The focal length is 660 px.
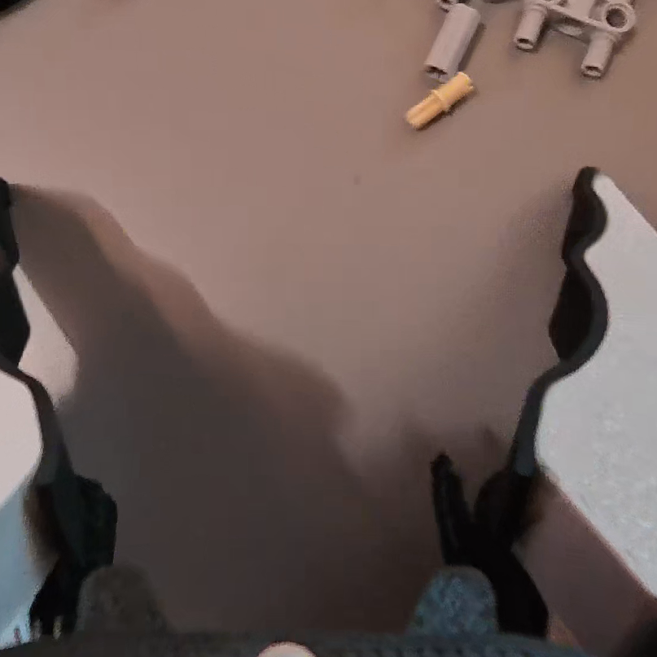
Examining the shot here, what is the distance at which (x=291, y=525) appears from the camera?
0.142 metres

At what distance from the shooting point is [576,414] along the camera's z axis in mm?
80

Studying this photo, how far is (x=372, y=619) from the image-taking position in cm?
14.3

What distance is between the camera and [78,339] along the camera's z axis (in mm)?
140

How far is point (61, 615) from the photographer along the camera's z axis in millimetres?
138

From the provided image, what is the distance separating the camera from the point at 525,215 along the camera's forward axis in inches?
5.71

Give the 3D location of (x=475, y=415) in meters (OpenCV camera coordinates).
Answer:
(0.030, 0.017, 0.144)

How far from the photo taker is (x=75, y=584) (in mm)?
138

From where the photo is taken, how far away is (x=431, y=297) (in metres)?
0.144

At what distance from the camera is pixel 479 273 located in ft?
0.474
